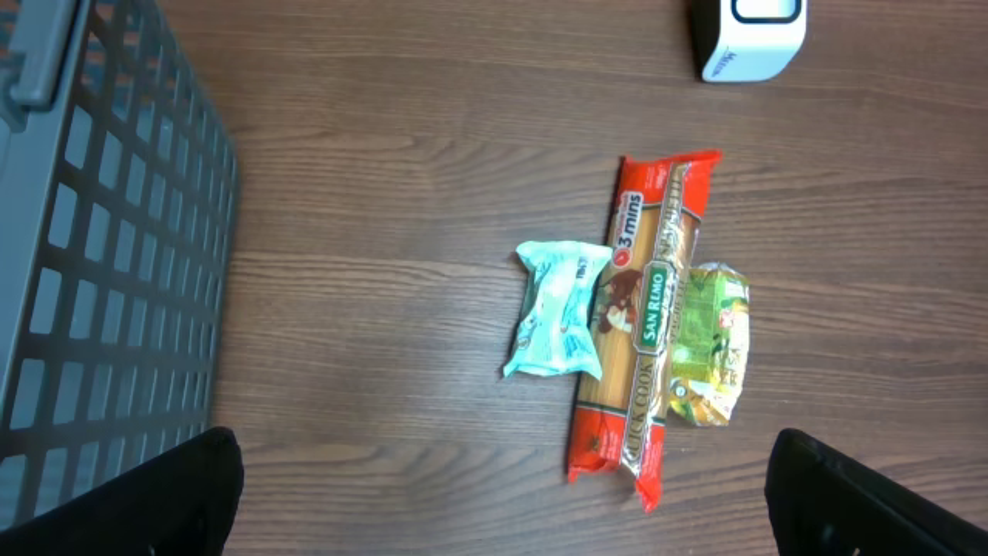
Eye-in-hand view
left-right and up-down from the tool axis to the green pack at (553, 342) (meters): 0.046 right, 0.160 down
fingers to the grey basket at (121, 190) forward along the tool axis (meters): 0.180
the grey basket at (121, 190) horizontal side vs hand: left
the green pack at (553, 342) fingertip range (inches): 13.0
